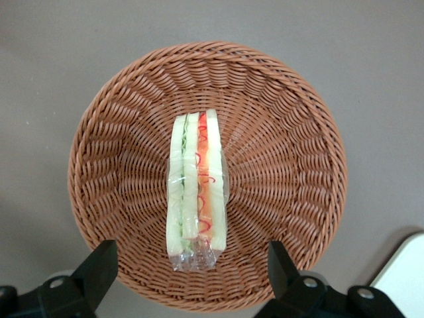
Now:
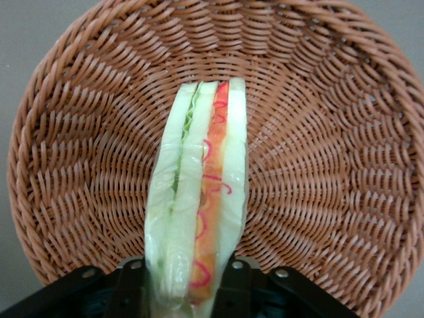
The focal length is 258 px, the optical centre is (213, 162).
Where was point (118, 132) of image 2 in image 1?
[135, 149]
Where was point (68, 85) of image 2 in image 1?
[102, 123]
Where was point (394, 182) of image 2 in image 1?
[320, 162]
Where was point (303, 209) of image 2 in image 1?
[267, 188]
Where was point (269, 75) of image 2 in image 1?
[232, 100]
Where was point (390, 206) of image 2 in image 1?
[321, 178]
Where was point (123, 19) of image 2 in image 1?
[134, 80]
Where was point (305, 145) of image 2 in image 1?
[261, 144]
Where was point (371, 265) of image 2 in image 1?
[315, 219]
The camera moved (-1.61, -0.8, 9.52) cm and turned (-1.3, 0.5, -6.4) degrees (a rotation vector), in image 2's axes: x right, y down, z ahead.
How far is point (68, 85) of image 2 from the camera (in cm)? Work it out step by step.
Same point in image 1: (102, 123)
Lens distortion: small
With the camera's turn undone = (102, 123) rotated by (1.3, -0.5, 6.4) degrees = (104, 104)
Parallax in x = 104 - 68 = 36 px
Pixels from centre = 104 - 213 = -109 px
Depth = (focal length * move right - pixels from centre * move ahead) / parallax = (258 * (-1.61) - (-109) * 9.52) / 36 = (-415.38 - (-1037.68)) / 36 = 622.3 / 36 = 17.3 cm
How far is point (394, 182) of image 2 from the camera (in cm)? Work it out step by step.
Same point in image 1: (320, 162)
Lens distortion: small
With the camera's turn undone = (320, 162) rotated by (1.3, -0.5, 6.4) degrees = (317, 168)
Parallax in x = 317 - 394 = -77 px
Pixels from centre = 317 - 213 = 104 px
Depth = (focal length * move right - pixels from centre * move ahead) / parallax = (258 * (-1.61) - 104 * 9.52) / (-77) = (-415.38 - 990.08) / (-77) = -1405.46 / (-77) = 18.3 cm
